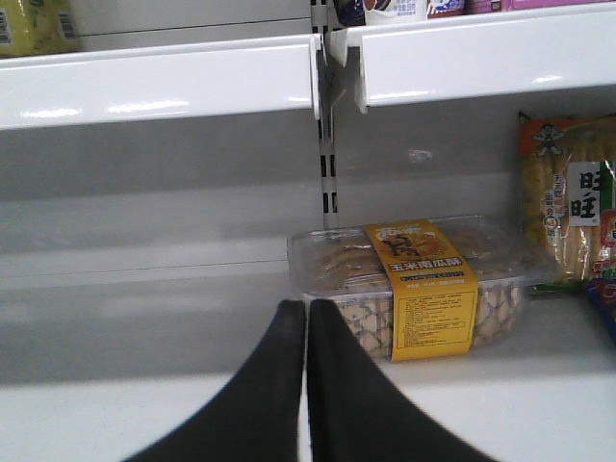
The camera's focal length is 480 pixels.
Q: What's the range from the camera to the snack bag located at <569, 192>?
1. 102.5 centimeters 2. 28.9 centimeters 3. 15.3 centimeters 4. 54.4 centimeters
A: 4
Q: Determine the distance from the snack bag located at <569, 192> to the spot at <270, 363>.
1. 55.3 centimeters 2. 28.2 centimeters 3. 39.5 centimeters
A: 1
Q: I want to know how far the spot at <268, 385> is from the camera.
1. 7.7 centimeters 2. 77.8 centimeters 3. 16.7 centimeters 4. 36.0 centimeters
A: 1
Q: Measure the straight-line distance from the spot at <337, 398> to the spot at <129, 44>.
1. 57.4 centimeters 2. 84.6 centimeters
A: 1
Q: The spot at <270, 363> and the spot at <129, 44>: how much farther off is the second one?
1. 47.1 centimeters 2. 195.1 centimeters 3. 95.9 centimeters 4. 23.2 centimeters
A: 1
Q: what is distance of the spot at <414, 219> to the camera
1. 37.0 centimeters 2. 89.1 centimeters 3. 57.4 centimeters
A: 3
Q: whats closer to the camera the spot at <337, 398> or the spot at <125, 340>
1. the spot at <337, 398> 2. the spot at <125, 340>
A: 1
